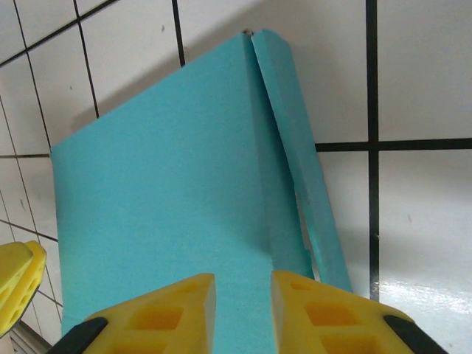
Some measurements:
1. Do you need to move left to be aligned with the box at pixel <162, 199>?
Yes.
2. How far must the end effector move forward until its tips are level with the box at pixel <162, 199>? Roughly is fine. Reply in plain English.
In the pointing direction, the distance still to close between the jaws and the box at pixel <162, 199> is 5 centimeters.
